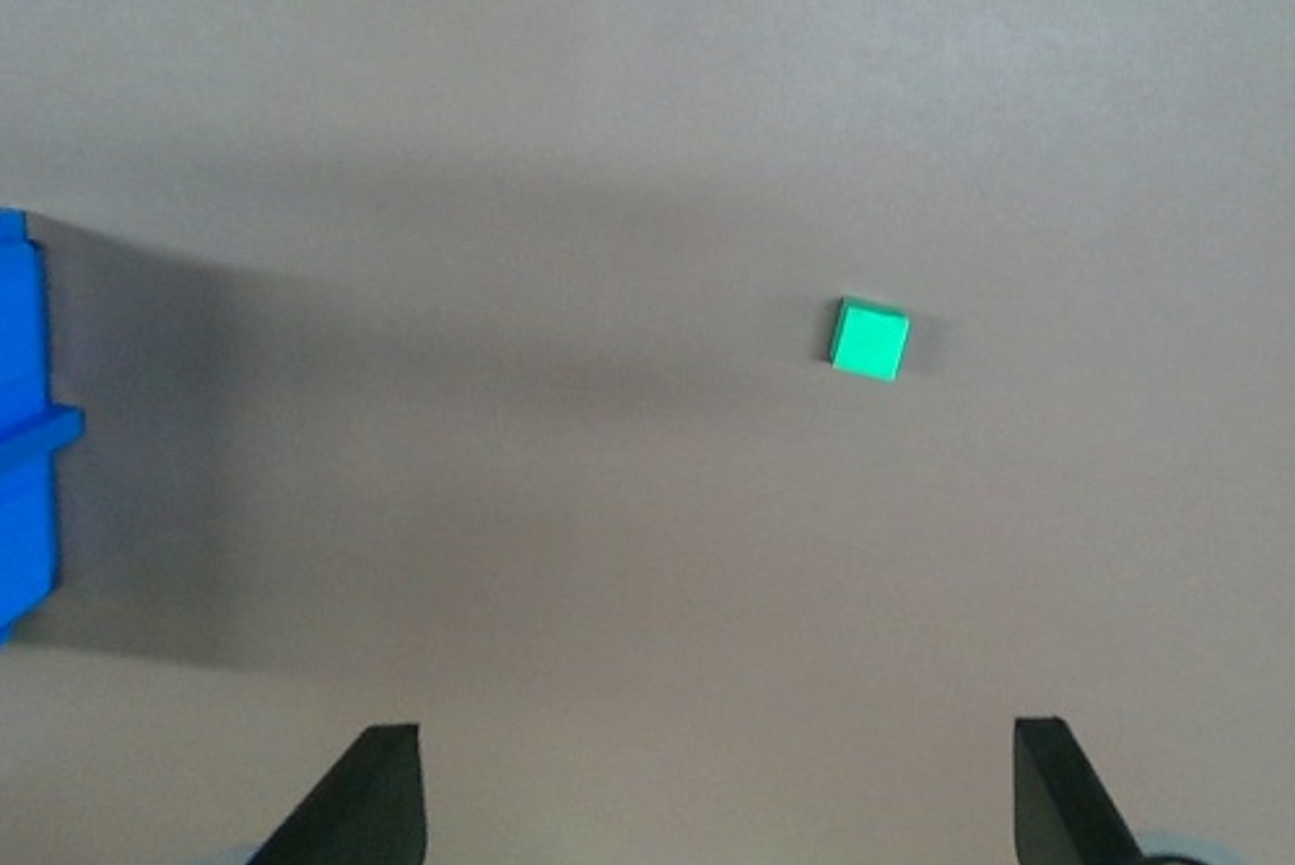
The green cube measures 37 mm across.
